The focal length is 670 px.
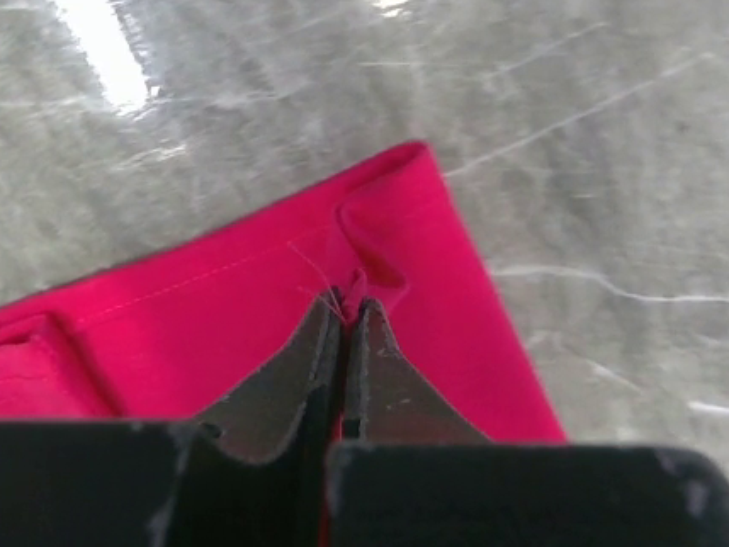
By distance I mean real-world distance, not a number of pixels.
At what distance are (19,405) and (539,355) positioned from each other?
0.168 metres

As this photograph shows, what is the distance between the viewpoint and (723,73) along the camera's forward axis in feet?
0.635

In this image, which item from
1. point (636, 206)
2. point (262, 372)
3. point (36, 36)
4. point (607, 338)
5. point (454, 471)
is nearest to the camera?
point (454, 471)

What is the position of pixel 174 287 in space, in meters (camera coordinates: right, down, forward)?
(-0.058, 0.004, 0.206)

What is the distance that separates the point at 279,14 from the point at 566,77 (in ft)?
0.277

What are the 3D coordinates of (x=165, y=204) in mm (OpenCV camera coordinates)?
(-59, -21, 198)

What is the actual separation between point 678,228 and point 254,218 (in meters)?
0.137

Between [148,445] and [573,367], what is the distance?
21.7 centimetres

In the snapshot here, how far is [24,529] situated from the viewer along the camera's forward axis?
1.26 inches

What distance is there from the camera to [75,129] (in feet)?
0.611

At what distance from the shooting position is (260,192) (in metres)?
0.198

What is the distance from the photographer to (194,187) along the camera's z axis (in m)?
0.196

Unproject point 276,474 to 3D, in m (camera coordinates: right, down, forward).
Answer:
(-0.006, 0.015, 0.050)

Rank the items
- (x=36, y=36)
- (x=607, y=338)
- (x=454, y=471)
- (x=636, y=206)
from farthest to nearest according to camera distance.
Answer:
(x=607, y=338) → (x=636, y=206) → (x=36, y=36) → (x=454, y=471)

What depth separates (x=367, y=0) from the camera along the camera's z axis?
0.583 ft

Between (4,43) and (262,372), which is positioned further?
(4,43)

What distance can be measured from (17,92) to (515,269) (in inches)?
6.15

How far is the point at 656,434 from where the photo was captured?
249 mm

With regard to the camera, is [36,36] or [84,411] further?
[84,411]

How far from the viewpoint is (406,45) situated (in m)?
0.183

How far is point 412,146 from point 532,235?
5.0cm

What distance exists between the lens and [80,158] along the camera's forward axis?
0.623 ft

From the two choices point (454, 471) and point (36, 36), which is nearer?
point (454, 471)
